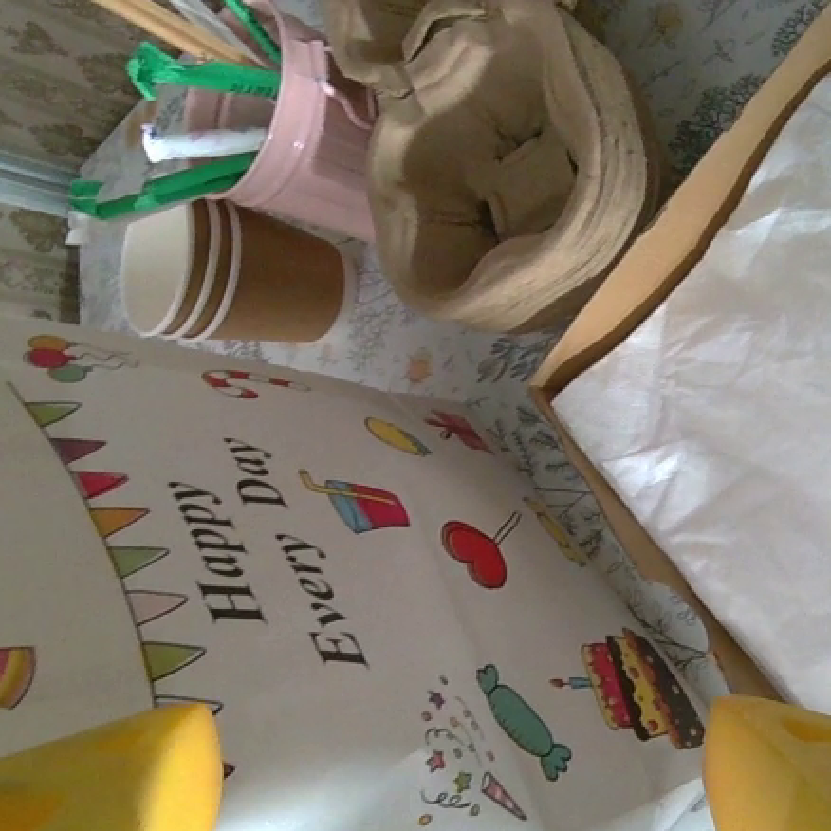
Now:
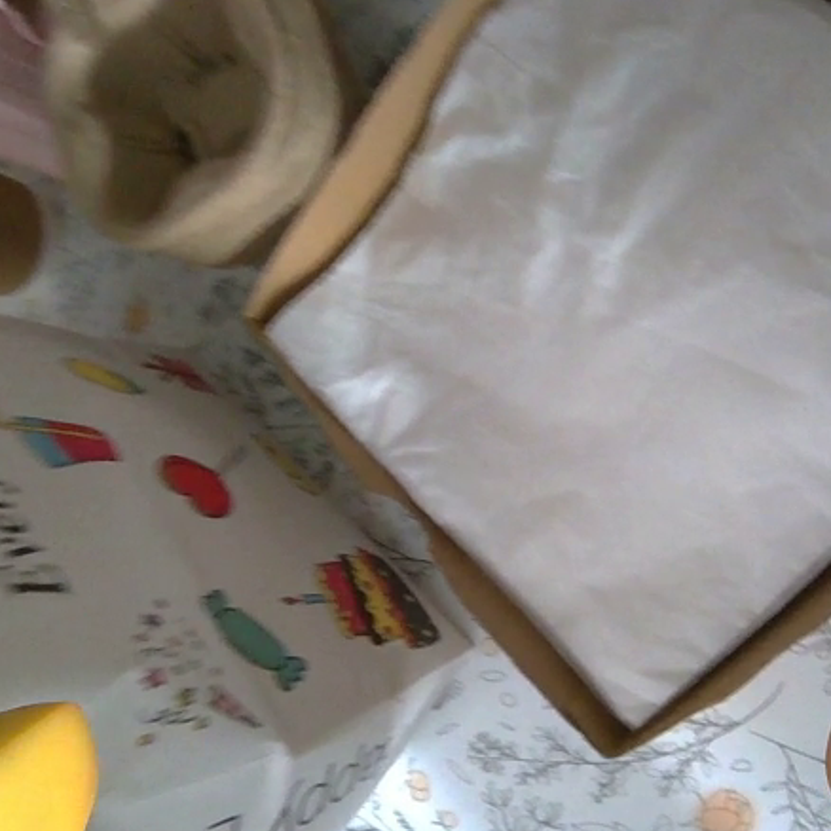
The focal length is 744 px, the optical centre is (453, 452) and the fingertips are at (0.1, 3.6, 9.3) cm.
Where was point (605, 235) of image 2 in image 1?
out of view
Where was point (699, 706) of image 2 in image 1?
out of view
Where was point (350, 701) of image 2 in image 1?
[611, 798]
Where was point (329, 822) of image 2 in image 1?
out of view
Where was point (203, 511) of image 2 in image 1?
[482, 581]
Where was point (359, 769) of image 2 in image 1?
out of view
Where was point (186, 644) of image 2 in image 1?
[464, 724]
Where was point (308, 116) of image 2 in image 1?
[617, 194]
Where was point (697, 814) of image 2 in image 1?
out of view
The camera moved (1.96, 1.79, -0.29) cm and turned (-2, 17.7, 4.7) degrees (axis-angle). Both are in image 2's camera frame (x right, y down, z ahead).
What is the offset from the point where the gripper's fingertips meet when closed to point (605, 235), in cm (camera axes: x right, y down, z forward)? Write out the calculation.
Match in image 1: out of view, so can't triangulate
Depth ≈ 24.0 cm
Right of the camera = (x − centre x) × depth / focal length = (605 − 453) × 24.0 / 744 = 4.9 cm
Down from the camera = (y − centre y) × depth / focal length = (235 − 452) × 24.0 / 744 = -7.0 cm
Offset = (right, down, depth) − fingertips = (4.9, -7.0, 24.0) − (0.1, 3.6, 9.3) = (4.8, -10.6, 14.7) cm
Is that point where the fingertips would close? no
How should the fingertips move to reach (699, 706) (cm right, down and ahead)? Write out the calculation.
Match in image 1: out of view, so can't triangulate
Depth ≈ 21.7 cm
Right of the camera = (x − centre x) × depth / focal length = (699 − 453) × 21.7 / 744 = 7.2 cm
Down from the camera = (y − centre y) × depth / focal length = (706 − 452) × 21.7 / 744 = 7.4 cm
Offset = (right, down, depth) − fingertips = (7.2, 7.4, 21.7) − (0.1, 3.6, 9.3) = (7.1, 3.8, 12.4) cm
Is that point where the fingertips would close? no
